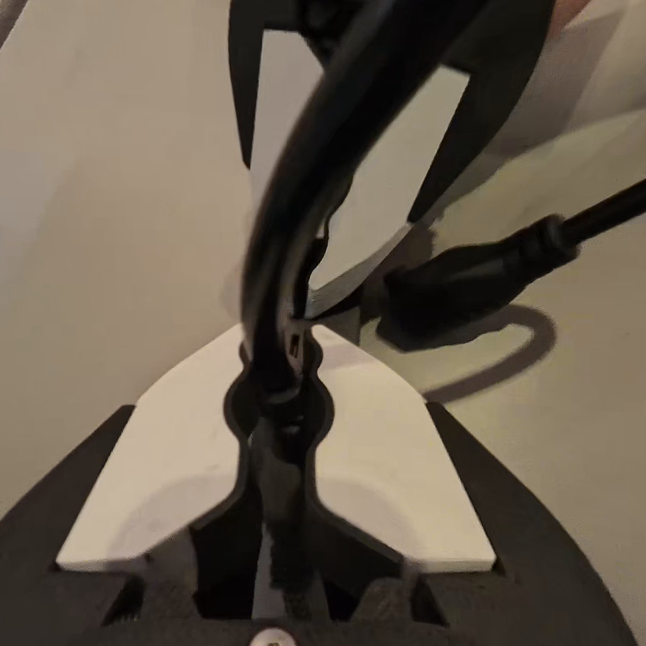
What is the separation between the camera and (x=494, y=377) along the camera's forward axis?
0.618 feet

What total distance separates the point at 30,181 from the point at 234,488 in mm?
267

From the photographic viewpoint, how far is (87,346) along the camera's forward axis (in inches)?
8.26

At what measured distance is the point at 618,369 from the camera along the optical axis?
185 mm

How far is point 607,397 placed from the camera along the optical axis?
0.596 ft

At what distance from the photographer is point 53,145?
259 millimetres

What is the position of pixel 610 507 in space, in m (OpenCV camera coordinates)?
(0.108, 0.071, 0.167)

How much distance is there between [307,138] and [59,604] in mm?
70

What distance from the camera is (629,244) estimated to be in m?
0.203

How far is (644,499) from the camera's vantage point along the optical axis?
0.550 ft

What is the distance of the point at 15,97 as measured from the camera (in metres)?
0.276

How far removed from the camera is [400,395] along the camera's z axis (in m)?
0.097

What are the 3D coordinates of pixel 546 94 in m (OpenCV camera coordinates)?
(0.108, -0.111, 0.235)

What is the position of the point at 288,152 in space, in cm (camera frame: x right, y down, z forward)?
(-0.5, -2.4, 6.4)

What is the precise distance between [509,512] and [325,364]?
51mm

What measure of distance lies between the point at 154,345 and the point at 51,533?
6.01 inches
